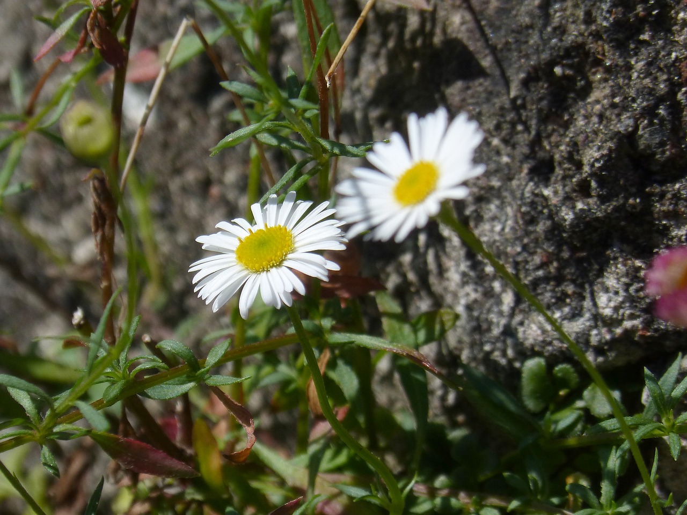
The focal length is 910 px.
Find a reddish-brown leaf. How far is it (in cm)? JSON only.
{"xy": [141, 456], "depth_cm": 10.9}
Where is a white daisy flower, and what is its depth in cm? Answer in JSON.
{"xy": [268, 253], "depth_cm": 10.4}
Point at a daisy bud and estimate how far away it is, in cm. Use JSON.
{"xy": [87, 130], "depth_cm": 8.8}
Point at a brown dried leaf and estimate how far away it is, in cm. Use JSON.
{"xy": [242, 420], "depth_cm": 10.9}
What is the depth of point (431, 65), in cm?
12.8
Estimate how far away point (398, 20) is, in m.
0.131
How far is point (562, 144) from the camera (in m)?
0.112
